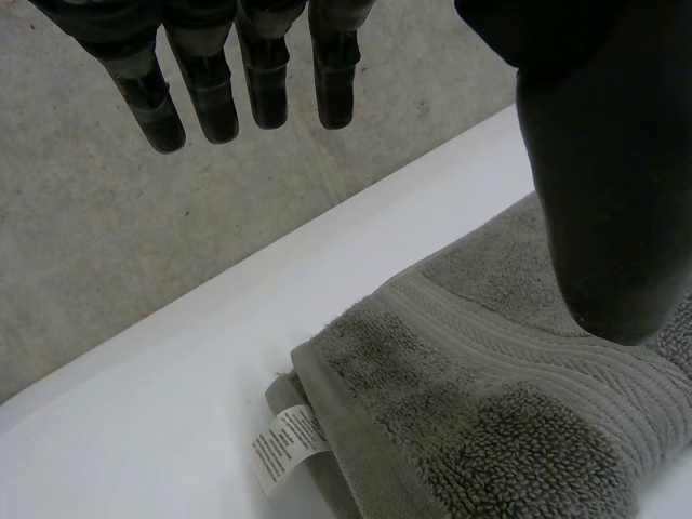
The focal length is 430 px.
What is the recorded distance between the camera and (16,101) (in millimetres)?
511

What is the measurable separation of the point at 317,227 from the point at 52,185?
0.348 m

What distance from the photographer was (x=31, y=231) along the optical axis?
21.31 inches

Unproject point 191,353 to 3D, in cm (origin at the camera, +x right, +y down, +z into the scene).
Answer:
(-14.8, 8.6, 40.4)

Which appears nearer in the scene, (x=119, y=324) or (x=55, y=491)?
(x=55, y=491)

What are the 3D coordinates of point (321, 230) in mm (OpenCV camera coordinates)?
(-36, -45, 596)

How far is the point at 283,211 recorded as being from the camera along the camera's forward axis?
66.2 cm

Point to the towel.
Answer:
(487,411)

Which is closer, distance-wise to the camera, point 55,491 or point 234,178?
point 55,491

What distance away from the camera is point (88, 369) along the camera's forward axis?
51.7 centimetres

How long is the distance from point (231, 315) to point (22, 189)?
331 millimetres

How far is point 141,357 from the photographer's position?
45.2 centimetres

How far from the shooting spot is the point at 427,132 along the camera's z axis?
73.3 cm

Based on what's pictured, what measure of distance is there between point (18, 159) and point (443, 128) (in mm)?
627

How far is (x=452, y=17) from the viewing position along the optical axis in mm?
710

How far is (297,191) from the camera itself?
26.19 inches

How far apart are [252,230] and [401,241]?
30.2 centimetres

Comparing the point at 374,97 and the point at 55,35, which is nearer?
the point at 55,35
